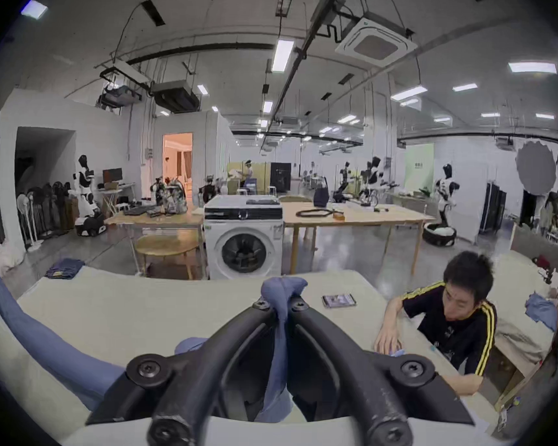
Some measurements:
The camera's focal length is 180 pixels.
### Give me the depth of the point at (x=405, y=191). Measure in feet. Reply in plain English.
About 13.6 feet.

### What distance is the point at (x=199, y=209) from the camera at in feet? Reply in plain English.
It's 5.4 feet away.

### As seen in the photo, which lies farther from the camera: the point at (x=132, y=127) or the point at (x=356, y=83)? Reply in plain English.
The point at (x=356, y=83) is the farther one.

